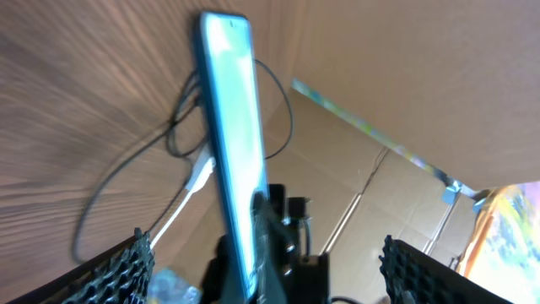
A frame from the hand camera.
Prompt: For a student exercise: find the displacement, in the gripper frame, from the fingertips to the phone. (in cm)
Response: Left by 1.9 centimetres, up by 6.1 centimetres, forward by 5.1 centimetres.

